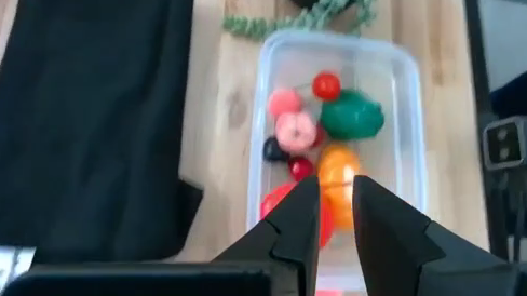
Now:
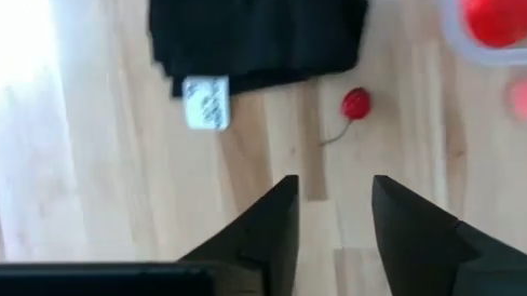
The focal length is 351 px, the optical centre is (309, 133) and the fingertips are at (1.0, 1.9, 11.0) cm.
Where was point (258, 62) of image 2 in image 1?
[77, 240]
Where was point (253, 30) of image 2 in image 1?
[81, 207]
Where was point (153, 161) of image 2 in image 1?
out of view
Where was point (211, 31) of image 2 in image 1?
[32, 200]
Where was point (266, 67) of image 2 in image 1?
[84, 247]
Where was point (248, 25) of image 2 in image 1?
[78, 201]
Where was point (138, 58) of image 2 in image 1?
out of view
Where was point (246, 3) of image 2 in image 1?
[83, 177]
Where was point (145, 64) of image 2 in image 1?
out of view
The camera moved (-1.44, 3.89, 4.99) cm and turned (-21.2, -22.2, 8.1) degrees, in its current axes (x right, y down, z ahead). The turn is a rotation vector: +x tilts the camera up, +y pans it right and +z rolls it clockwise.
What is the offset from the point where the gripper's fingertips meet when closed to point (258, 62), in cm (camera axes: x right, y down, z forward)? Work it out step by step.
In image 1: (77, 240)
Lens distortion: small
With the camera's turn undone = (77, 240) rotated by (21.2, 22.2, -8.1) degrees = (251, 117)
Parallax in y = 117 - 62 = 55 px
Pixels from centre = 117 - 133 = -16 px
Depth = (focal length · move down - pixels from centre · move ahead) / parallax = (351 · 3.89 - (-16) · 4.99) / 55 = (1365.39 - (-79.84)) / 55 = 1445.23 / 55 = 26.3 cm
Right of the camera = (x - centre x) · depth / focal length = (258 - 309) · 26.3 / 351 = -3.8 cm
Down from the camera = (y - centre y) · depth / focal length = (62 - 133) · 26.3 / 351 = -5.3 cm
Offset = (right, down, depth) - fingertips = (-3.8, -5.3, 26.3) - (1.0, 1.9, 11.0) = (-4.8, -7.2, 15.3) cm
Between the fingers? no
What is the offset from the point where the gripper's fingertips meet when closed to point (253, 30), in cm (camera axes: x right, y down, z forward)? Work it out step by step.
In image 1: (81, 207)
Lens distortion: small
With the camera's turn undone = (81, 207) rotated by (21.2, 22.2, -8.1) degrees = (247, 91)
Parallax in y = 91 - 30 = 61 px
Pixels from centre = 91 - 133 = -42 px
Depth = (focal length · move down - pixels from centre · move ahead) / parallax = (351 · 3.89 - (-42) · 4.99) / 61 = (1365.39 - (-209.58)) / 61 = 1574.97 / 61 = 25.8 cm
Right of the camera = (x - centre x) · depth / focal length = (253 - 309) · 25.8 / 351 = -4.1 cm
Down from the camera = (y - centre y) · depth / focal length = (30 - 133) · 25.8 / 351 = -7.6 cm
Offset = (right, down, depth) - fingertips = (-4.1, -7.6, 25.8) - (1.0, 1.9, 11.0) = (-5.1, -9.5, 14.8) cm
Between the fingers? no
